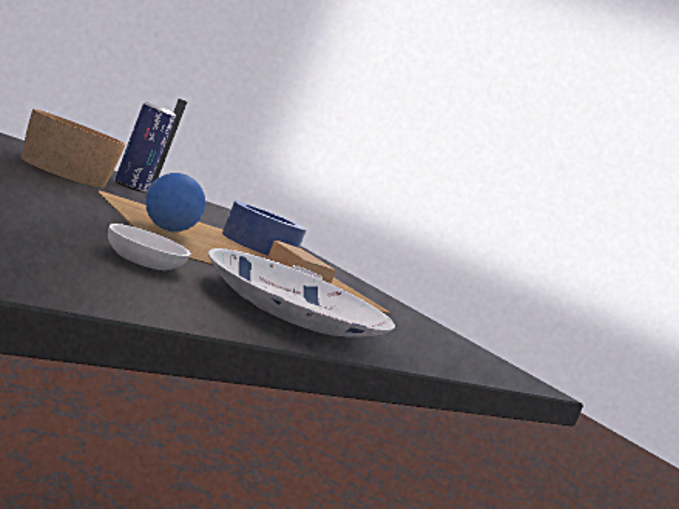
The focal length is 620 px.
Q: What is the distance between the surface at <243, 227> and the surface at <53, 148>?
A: 26.1 centimeters.
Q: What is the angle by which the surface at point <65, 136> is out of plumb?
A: 4°.
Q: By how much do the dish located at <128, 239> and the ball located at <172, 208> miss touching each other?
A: 11.6 centimeters.
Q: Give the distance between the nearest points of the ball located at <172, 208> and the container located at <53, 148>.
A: 14.8 centimeters.
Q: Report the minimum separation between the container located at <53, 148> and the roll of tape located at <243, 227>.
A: 16.8 centimeters.
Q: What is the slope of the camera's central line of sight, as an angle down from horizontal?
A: 5°.
